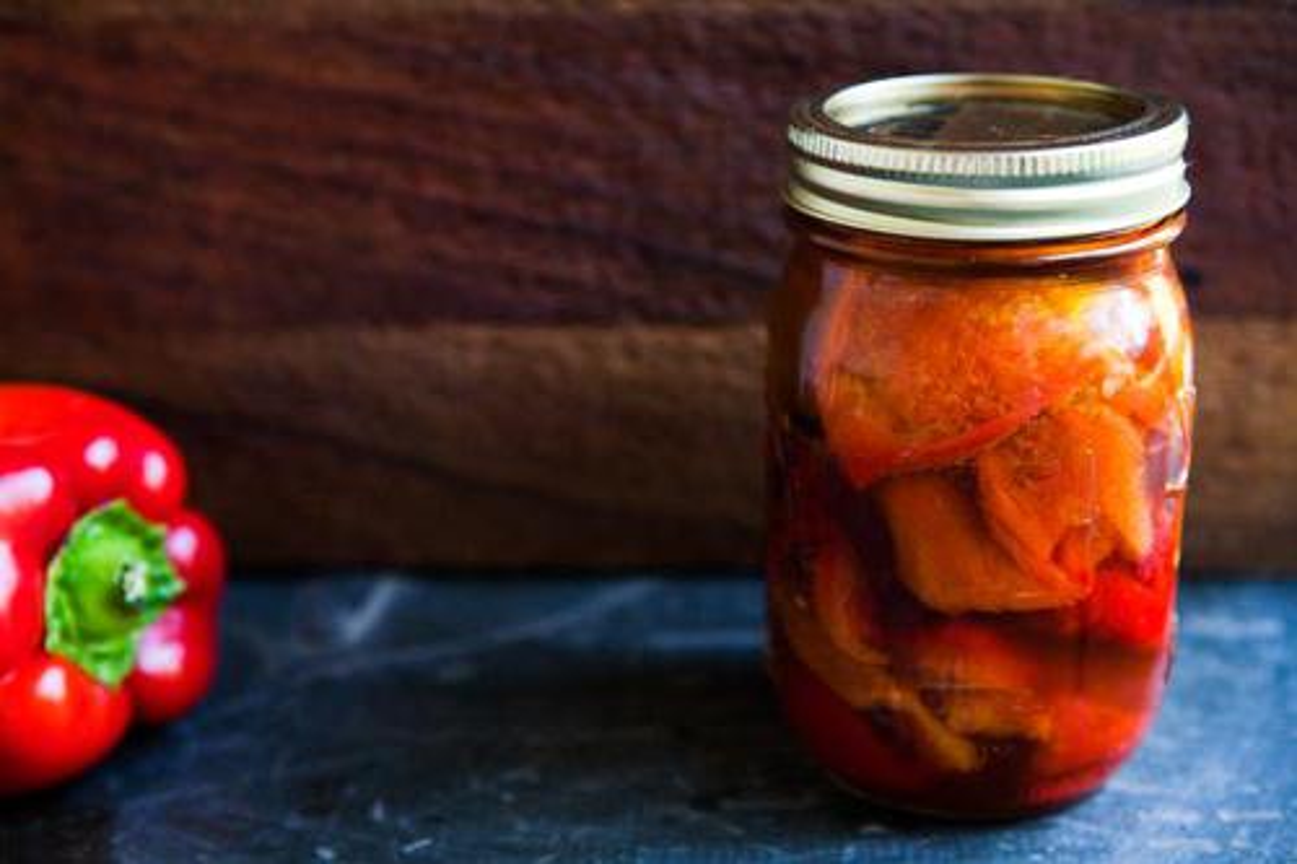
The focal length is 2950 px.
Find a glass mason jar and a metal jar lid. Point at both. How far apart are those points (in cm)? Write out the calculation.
Glass mason jar: pixel (976, 434), depth ≈ 52.9 cm
Metal jar lid: pixel (989, 159), depth ≈ 51.1 cm
Offset in the image plane ≈ 4.8 cm
Depth offset = 52.9 - 51.1 = 1.8 cm
Straight-line distance = √(offset in the image plane² + depth offset²) = √(4.8² + 1.8²) = 5.1 cm
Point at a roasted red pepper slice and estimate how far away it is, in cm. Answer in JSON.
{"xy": [958, 367], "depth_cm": 52.8}
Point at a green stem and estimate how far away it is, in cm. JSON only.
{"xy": [107, 590], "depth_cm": 58.9}
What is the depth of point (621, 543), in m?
0.665
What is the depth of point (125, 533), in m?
0.601
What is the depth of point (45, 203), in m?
0.637
